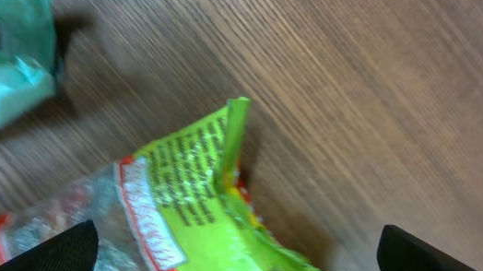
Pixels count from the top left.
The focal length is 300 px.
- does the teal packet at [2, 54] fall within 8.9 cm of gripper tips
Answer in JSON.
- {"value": false}
